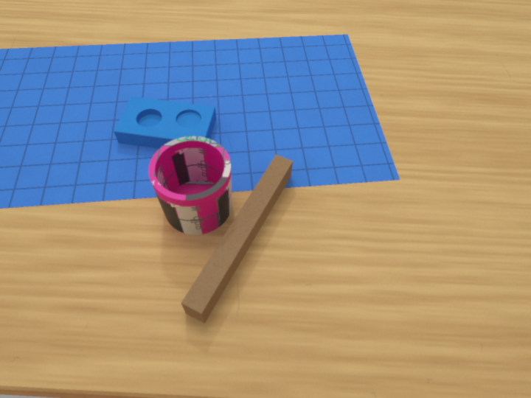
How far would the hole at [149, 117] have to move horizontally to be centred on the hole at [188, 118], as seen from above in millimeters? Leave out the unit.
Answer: 36
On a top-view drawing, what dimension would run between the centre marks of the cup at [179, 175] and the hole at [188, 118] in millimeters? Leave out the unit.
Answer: 86
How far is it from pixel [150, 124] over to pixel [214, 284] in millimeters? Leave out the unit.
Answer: 177
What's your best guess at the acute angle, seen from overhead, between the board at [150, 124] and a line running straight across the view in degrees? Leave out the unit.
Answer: 9
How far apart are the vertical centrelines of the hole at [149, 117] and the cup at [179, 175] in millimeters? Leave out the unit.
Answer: 99
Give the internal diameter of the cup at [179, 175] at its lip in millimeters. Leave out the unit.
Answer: 51
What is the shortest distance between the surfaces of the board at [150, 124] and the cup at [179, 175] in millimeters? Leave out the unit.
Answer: 26
